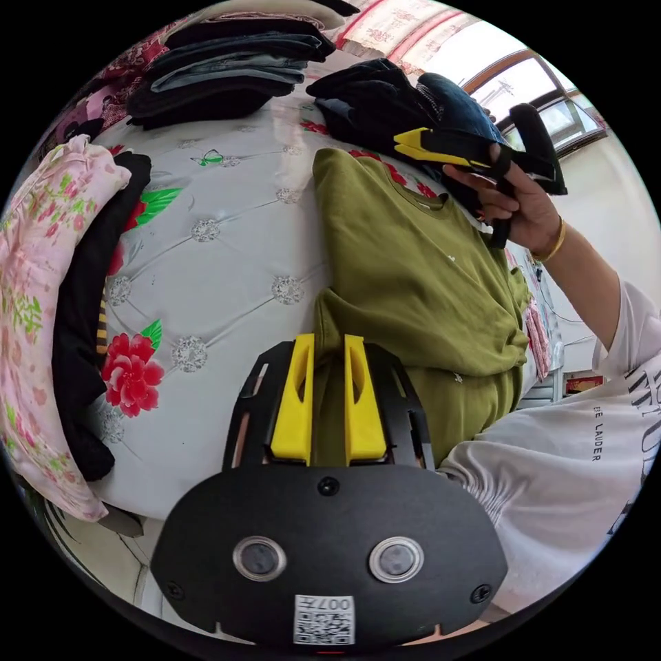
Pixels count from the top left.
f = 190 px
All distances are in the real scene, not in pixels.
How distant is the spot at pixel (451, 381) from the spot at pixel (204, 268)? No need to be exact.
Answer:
It comes to 388 mm.
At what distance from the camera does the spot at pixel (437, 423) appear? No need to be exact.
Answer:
Close to 262 mm.
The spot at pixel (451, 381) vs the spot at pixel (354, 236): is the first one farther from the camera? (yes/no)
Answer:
Yes.
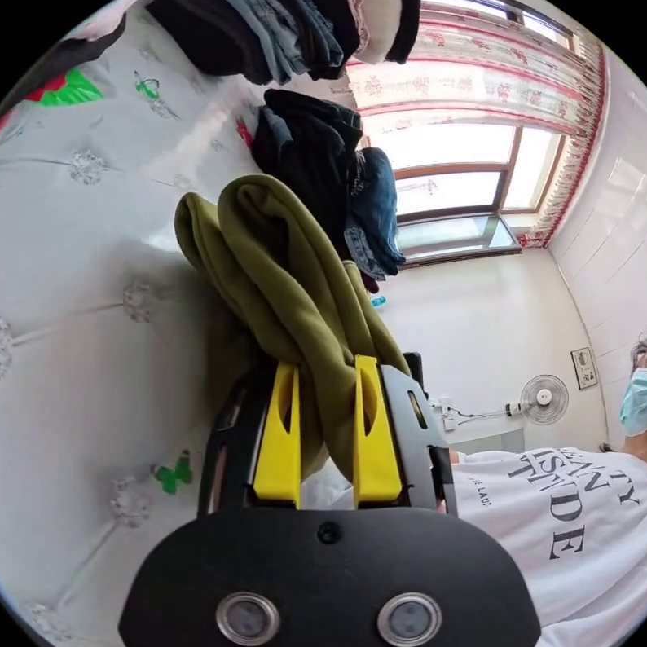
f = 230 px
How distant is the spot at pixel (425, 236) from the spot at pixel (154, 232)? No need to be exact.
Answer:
It comes to 3236 mm.
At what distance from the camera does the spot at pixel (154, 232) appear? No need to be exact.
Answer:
Close to 184 mm.
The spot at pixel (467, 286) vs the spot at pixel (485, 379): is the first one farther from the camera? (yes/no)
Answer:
Yes.
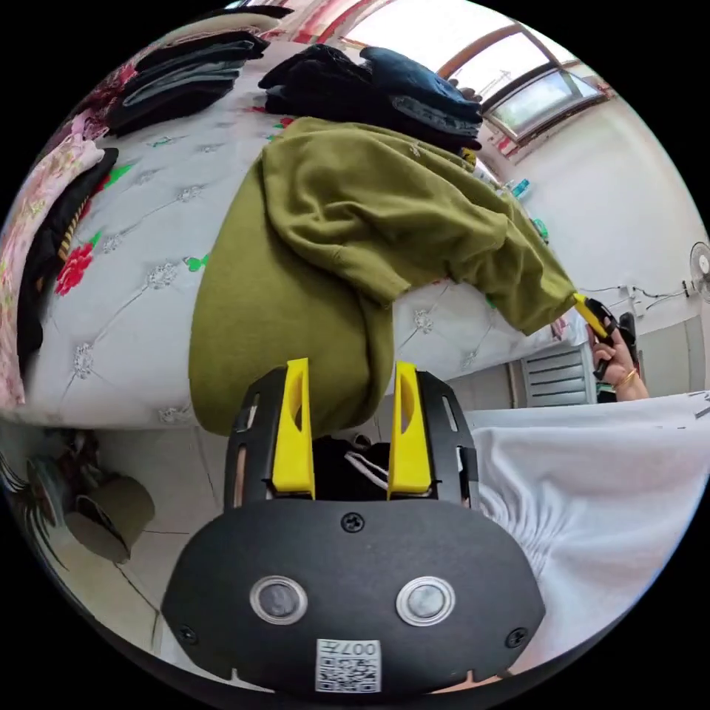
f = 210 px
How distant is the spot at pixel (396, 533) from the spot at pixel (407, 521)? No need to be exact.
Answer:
It comes to 5 mm.
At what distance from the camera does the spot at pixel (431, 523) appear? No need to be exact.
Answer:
Close to 45 mm.
